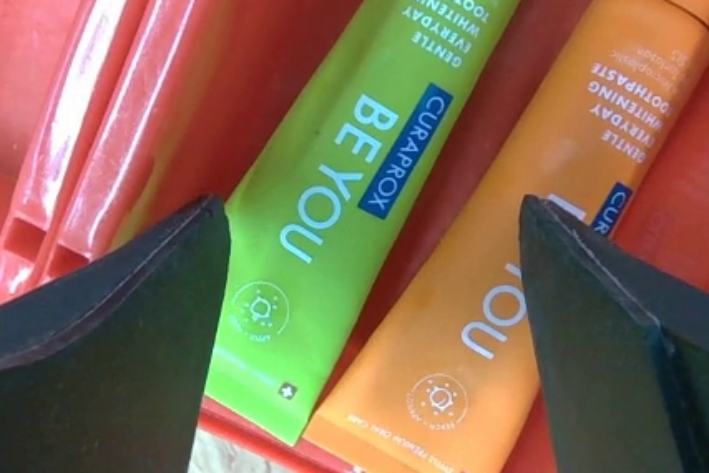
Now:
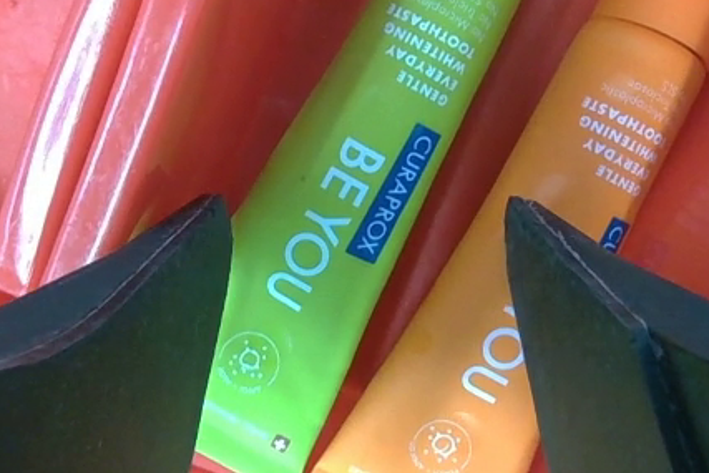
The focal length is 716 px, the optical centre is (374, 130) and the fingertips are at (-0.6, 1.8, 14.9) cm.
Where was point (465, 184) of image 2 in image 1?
[475, 146]
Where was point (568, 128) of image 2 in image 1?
[577, 93]
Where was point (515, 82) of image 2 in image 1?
[527, 51]
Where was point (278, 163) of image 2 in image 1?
[293, 119]
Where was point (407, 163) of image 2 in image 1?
[419, 122]
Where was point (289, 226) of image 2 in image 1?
[303, 179]
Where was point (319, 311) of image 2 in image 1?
[329, 263]
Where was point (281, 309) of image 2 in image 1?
[292, 260]
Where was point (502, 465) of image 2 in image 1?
[497, 420]
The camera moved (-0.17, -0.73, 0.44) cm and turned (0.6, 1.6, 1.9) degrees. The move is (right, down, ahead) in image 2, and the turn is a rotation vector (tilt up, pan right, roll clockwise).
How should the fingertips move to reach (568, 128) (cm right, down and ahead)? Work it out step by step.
In image 1: (577, 93)
Lens distortion: small
Corrected for the turn = (577, 93) rotated by (-0.6, -1.6, -1.9) degrees = (554, 94)
Disparity in y = 94 − 128 = -34 px
Pixels from centre = 94 − 130 = -36 px
Depth = (focal length × move down − pixels from centre × move ahead) / disparity = (716 × (-0.73) − (-36) × 0.44) / (-34) = (-522.68 − (-15.84)) / (-34) = -506.84 / (-34) = 14.9 cm
Right of the camera = (x − centre x) × depth / focal length = (568 − 374) × 14.9 / 716 = 4.0 cm
Down from the camera = (y − centre y) × depth / focal length = (128 − 130) × 14.9 / 716 = 0.0 cm
Offset = (right, down, depth) − fingertips = (4.0, 0.0, 14.9) − (-0.6, 1.8, 14.9) = (4.6, -1.8, 0.0) cm
Between the fingers? maybe
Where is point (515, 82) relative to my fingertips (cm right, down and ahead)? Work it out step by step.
In image 1: (527, 51)
Lens distortion: small
Corrected for the turn = (527, 51) rotated by (-0.6, -1.6, -1.9) degrees = (503, 54)
Disparity in y = 54 − 82 = -28 px
Pixels from centre = 54 − 130 = -76 px
Depth = (focal length × move down − pixels from centre × move ahead) / disparity = (716 × (-0.73) − (-76) × 0.44) / (-28) = (-522.68 − (-33.44)) / (-28) = -489.24 / (-28) = 17.5 cm
Right of the camera = (x − centre x) × depth / focal length = (515 − 374) × 17.5 / 716 = 3.4 cm
Down from the camera = (y − centre y) × depth / focal length = (82 − 130) × 17.5 / 716 = -1.2 cm
Offset = (right, down, depth) − fingertips = (3.4, -1.2, 17.5) − (-0.6, 1.8, 14.9) = (4.0, -3.0, 2.6) cm
Between the fingers? no
